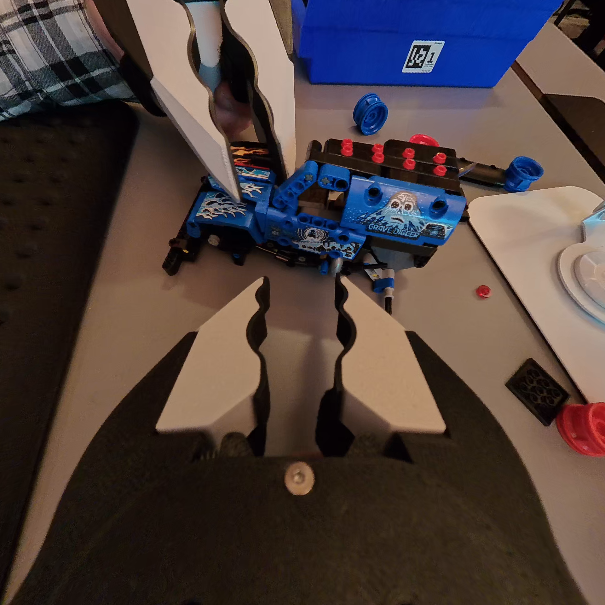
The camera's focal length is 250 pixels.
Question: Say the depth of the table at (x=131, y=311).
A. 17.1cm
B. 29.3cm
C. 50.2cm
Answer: A. 17.1cm

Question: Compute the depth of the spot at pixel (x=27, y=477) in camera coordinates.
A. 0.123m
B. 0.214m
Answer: A. 0.123m

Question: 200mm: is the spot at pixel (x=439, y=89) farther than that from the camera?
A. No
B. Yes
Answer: B. Yes

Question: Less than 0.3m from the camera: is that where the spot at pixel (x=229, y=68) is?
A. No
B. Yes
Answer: B. Yes

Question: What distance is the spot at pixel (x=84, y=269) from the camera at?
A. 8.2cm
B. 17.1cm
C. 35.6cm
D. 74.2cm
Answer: B. 17.1cm

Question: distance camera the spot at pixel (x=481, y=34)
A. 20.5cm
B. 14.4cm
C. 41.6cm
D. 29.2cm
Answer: D. 29.2cm

